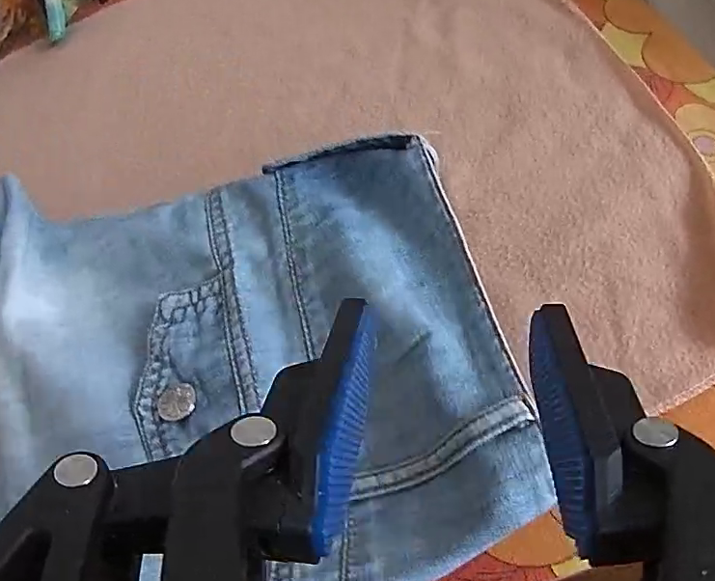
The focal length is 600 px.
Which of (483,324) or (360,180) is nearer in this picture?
(483,324)

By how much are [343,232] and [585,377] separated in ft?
0.584

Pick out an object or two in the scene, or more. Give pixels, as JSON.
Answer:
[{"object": "pants", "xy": [343, 286]}]

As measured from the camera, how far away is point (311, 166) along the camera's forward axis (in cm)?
27.9

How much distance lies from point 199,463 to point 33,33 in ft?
2.138

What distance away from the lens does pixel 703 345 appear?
8.47 inches

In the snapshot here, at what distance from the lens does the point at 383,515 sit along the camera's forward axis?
20.0cm

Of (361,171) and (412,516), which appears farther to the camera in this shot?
(361,171)

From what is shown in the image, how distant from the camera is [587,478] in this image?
0.240 ft

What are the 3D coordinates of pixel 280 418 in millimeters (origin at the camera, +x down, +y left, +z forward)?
(20, 12, 89)

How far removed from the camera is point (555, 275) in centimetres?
25.3

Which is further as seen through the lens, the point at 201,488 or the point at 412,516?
the point at 412,516

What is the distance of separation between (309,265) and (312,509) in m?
0.186

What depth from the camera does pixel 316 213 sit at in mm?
266

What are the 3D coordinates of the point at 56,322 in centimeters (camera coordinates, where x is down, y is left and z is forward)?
(2.3, 15.4, 27.9)

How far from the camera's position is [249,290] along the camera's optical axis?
264 millimetres

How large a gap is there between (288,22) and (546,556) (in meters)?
0.395

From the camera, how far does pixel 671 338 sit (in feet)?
0.730
